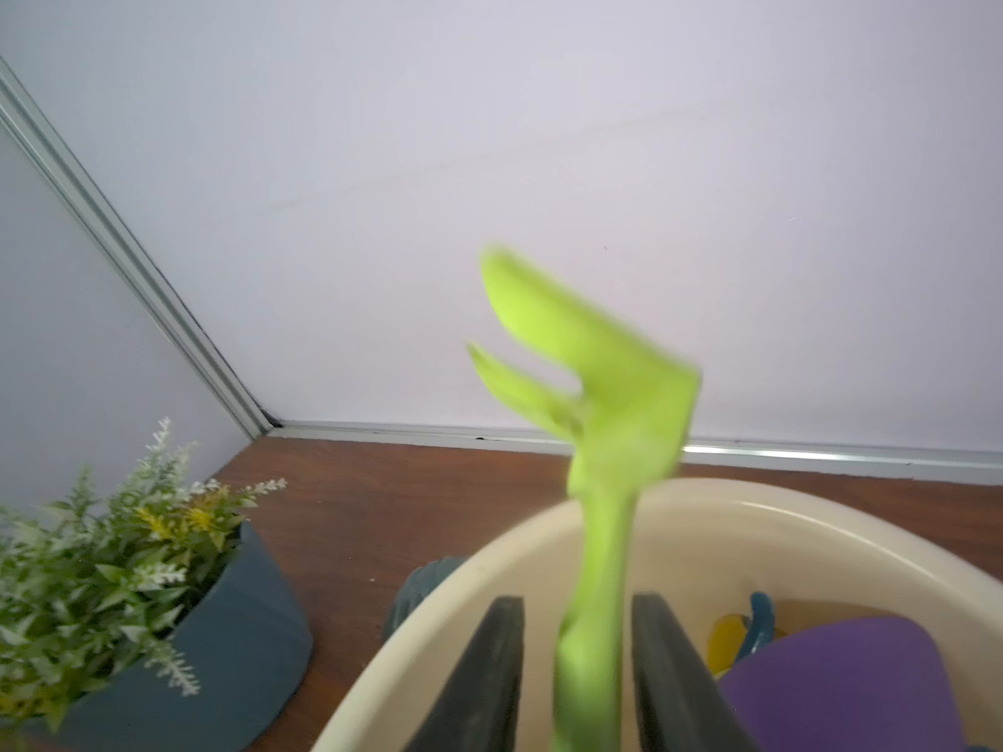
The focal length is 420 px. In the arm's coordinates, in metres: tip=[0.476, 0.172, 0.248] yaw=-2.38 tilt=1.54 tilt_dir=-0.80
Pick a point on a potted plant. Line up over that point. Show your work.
Potted plant: at (131, 630)
Going straight down, the gripper lands at: (576, 622)
Error right in the picture ≈ -0.258 m
Error up in the picture ≈ 0.079 m
Picture right, in the arm's axes = (cos(yaw), sin(yaw)) = (cos(-2.38), sin(-2.38)) = (-0.724, -0.690)
Picture up, in the arm's axes = (-sin(yaw), cos(yaw)) = (0.690, -0.724)
Move = error right · picture right + error up · picture up = -0.258 · (-0.724, -0.690) + 0.079 · (0.690, -0.724) = (0.241, 0.121) m
Target = tip + move = (0.476, 0.172) + (0.241, 0.121) = (0.717, 0.293) m
Length of the move = √(0.241² + 0.121²) = 0.270 m
Lined up before the move (within 0.02 m)? 0.270 ≥ 0.02, so no
